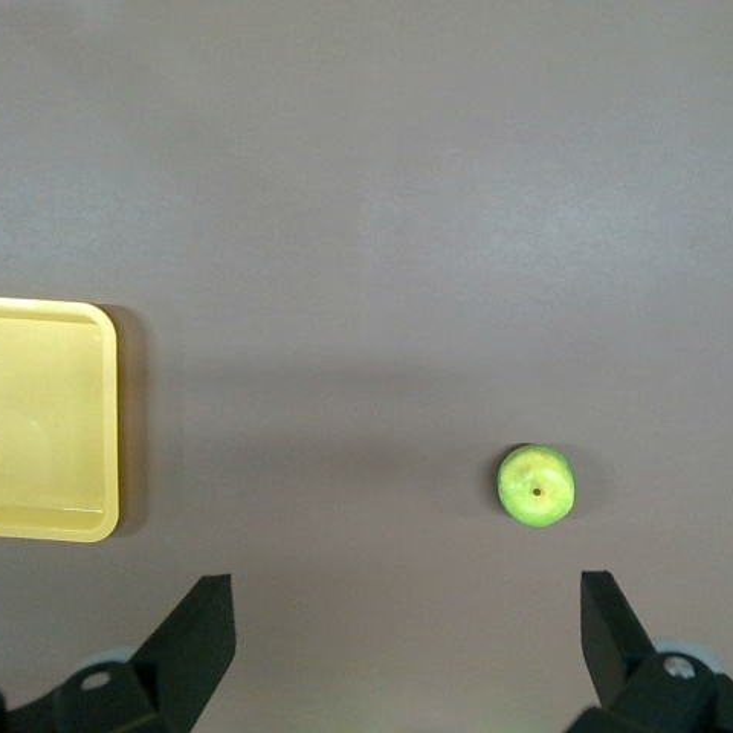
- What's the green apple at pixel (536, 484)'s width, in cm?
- ~7.5 centimetres
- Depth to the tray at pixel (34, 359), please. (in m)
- ~0.648 metres
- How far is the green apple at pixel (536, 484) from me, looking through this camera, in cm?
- ~59.3 centimetres
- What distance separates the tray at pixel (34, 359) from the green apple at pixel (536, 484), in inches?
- ~22.2 inches
